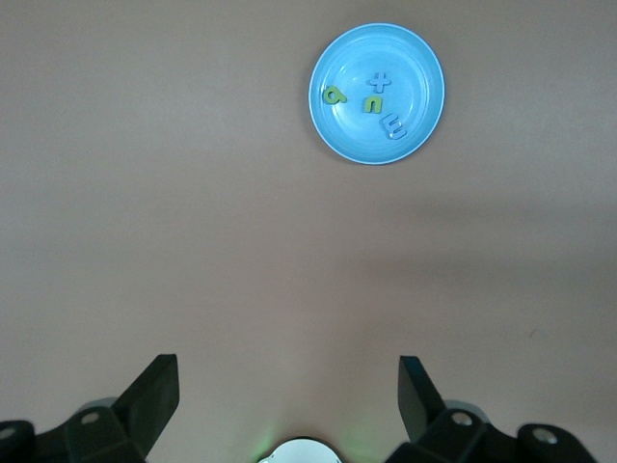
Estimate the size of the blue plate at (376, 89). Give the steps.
Physical span ≈ 20.0 cm
Edges: (376, 23), (376, 164)
Span in pixels = 164 − 23 = 141 px
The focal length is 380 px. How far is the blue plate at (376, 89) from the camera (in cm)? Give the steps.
Distance from the camera = focal length × physical span ÷ span in pixels = 380 × 20.0 ÷ 141 = 53.9 cm
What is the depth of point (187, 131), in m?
0.604
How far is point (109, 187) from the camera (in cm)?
63.2
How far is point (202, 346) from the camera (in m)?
0.686
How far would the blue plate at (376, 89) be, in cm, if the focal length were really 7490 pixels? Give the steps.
Distance from the camera = focal length × physical span ÷ span in pixels = 7490 × 20.0 ÷ 141 = 1062.4 cm
